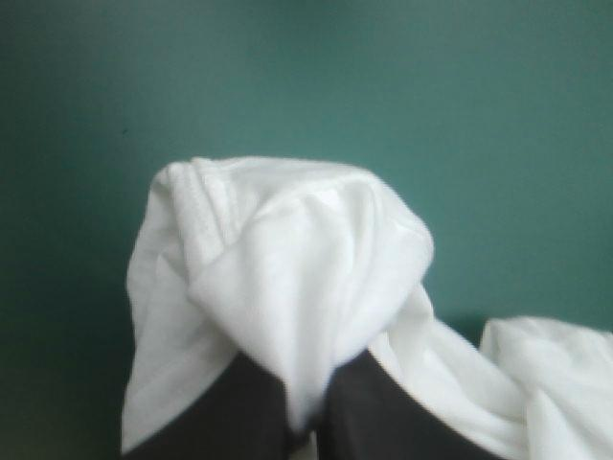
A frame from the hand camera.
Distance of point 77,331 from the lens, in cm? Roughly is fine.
17 cm
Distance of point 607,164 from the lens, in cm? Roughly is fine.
24 cm
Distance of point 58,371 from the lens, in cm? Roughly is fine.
17 cm
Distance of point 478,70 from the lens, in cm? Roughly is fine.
24 cm
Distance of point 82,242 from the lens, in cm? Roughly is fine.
18 cm
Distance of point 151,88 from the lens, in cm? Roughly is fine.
20 cm
